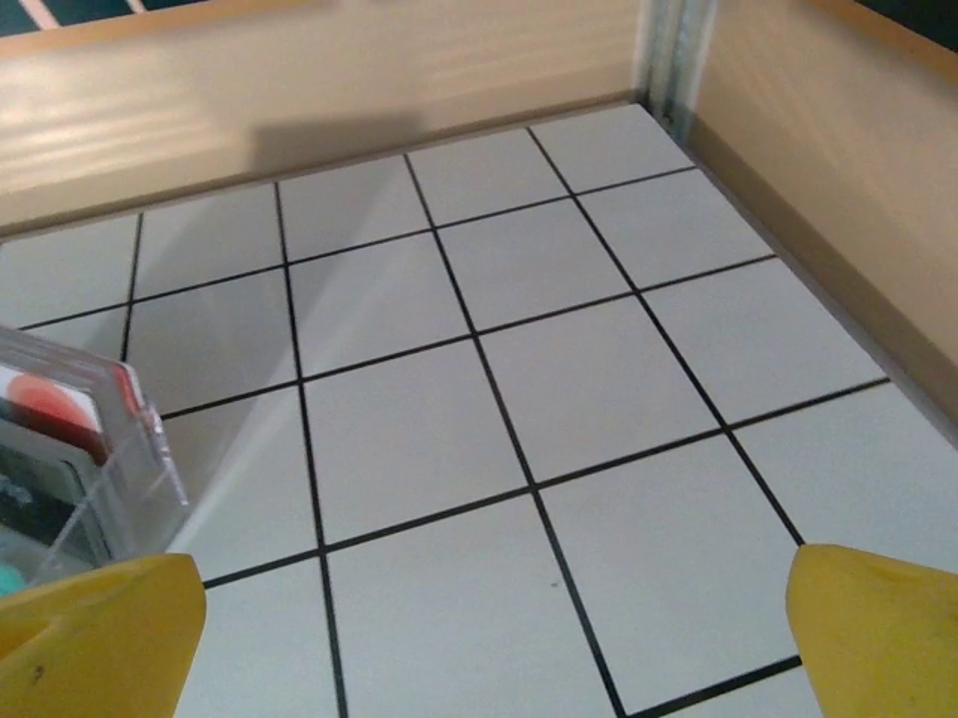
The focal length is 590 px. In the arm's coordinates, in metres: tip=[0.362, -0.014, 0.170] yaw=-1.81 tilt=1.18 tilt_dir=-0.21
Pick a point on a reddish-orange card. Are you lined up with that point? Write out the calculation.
Reddish-orange card: pixel (48, 403)
Going straight down, the gripper lands: below the picture
Error right in the picture ≈ -0.184 m
Error up in the picture ≈ 0.109 m
Picture right, in the arm's axes = (cos(yaw), sin(yaw)) = (cos(-1.81), sin(-1.81)) = (-0.237, -0.972)
Picture up, in the arm's axes = (-sin(yaw), cos(yaw)) = (0.972, -0.237)
Move = error right × picture right + error up × picture up = -0.184 × (-0.237, -0.972) + 0.109 × (0.972, -0.237) = (0.150, 0.153) m
Target = tip + move = (0.362, -0.014) + (0.150, 0.153) = (0.512, 0.139) m
Distance to move = √(0.150² + 0.153²) = 0.214 m
Lined up (within 0.02 m)? 0.214 ≥ 0.02, so no
